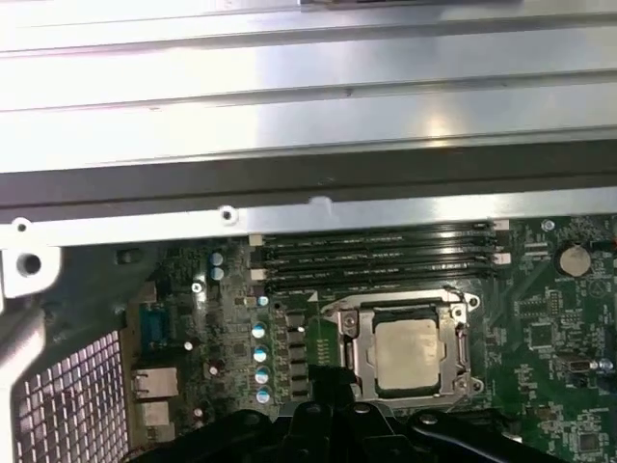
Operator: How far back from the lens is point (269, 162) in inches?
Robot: 3.6 inches
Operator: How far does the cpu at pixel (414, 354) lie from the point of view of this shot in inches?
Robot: 9.5 inches
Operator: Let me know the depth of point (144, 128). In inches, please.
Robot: 10.6 inches
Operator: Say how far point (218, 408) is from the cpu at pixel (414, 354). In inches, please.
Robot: 5.2 inches
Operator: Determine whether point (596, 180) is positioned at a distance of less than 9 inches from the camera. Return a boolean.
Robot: True
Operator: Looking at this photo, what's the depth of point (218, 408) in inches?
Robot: 9.7 inches
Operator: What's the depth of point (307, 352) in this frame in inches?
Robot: 9.8 inches
